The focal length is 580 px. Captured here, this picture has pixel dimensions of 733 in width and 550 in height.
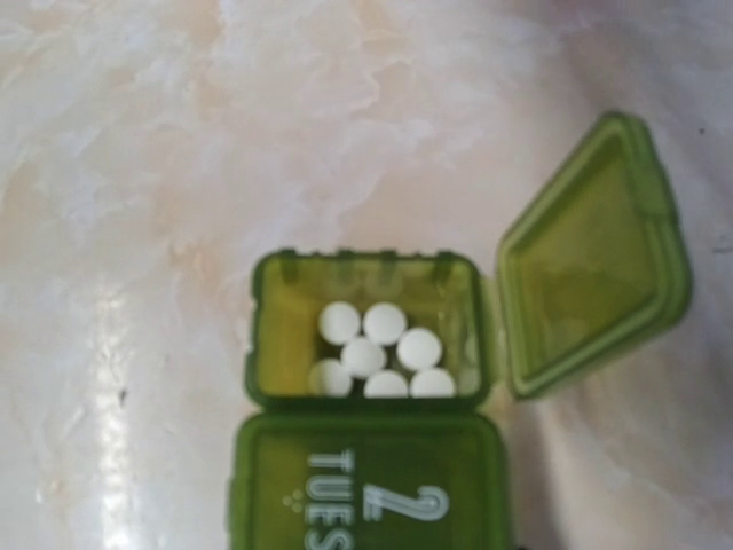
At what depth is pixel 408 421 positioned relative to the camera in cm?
8.6

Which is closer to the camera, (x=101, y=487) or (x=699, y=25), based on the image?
(x=101, y=487)

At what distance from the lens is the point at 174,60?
6.41 inches

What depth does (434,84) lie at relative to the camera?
0.151 metres

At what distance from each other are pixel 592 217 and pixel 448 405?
0.035m

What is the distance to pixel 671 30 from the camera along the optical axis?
0.157m

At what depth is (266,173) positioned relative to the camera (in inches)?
5.52

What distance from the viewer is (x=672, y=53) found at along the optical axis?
0.500ft

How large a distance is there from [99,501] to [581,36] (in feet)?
0.561

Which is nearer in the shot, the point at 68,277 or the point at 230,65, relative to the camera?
the point at 68,277

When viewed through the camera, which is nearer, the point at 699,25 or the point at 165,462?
the point at 165,462

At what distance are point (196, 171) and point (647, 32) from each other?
136mm

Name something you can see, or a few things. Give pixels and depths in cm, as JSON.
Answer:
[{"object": "lid", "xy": [590, 264], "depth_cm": 7.5}]

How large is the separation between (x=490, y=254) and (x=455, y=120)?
0.039 metres

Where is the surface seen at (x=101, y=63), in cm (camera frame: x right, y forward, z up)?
(-8.0, 16.6, 6.5)

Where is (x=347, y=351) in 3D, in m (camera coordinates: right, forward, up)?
(-0.003, 0.115, -0.015)

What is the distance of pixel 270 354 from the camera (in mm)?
95

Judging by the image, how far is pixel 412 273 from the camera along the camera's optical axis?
10.4 cm
